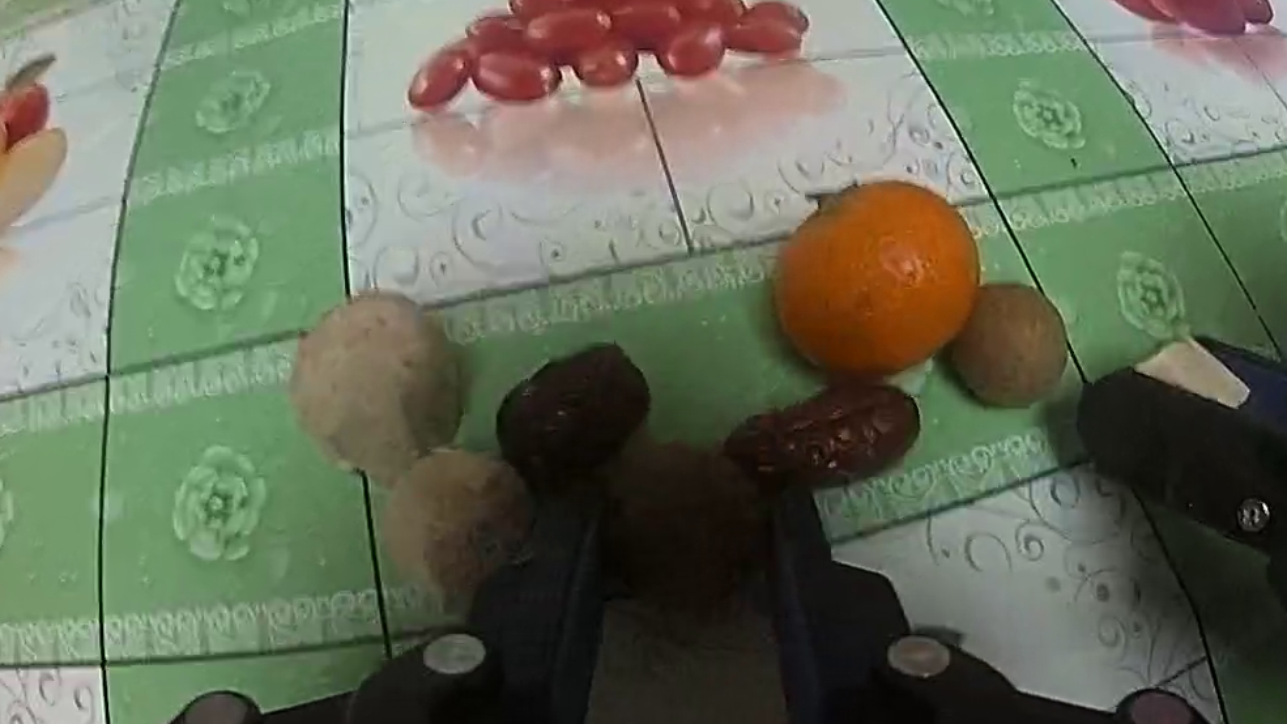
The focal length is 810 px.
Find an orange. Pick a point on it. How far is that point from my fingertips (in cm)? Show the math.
Where the fingertips would meet: pixel (685, 503), depth ≈ 13.1 cm
Orange: pixel (879, 275), depth ≈ 12.1 cm
Ahead = object depth - fingertip depth = 12.1 - 13.1 = -1.0 cm
Right of the fingertips ≈ 3.0 cm
Down from the fingertips ≈ -3.8 cm
Distance = √(ahead² + right² + down²) = √((-1.0)² + 3.0² + (-3.8)²) = 4.9 cm
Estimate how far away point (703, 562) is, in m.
0.11
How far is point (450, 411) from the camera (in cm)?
12.8
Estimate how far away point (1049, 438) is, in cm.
13.7
